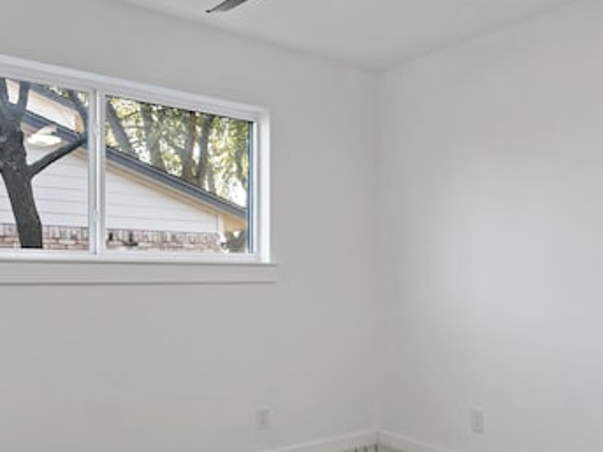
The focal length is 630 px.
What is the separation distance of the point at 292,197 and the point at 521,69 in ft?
4.97

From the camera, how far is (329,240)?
4.06 m

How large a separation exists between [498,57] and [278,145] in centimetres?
137

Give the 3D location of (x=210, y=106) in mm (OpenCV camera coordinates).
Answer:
(-503, -672, 3791)

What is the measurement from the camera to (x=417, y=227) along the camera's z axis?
3.95 meters

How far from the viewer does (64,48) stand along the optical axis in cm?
326

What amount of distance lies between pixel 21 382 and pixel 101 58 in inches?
62.6

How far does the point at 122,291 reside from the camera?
3326 millimetres

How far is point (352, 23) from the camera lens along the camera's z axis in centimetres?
353

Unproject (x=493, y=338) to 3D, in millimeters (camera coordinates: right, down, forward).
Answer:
(1069, 626, 3385)

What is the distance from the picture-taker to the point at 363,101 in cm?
428

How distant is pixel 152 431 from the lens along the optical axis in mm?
3345

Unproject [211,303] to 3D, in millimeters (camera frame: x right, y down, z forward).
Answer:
(-486, 435, 3589)

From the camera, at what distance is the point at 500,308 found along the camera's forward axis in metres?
3.36

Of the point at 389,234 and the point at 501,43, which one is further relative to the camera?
the point at 389,234

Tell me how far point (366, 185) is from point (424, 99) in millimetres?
684

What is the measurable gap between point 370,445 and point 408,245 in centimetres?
136

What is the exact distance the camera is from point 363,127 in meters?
4.26

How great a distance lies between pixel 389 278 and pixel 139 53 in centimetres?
198

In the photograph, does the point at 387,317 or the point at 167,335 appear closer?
the point at 167,335
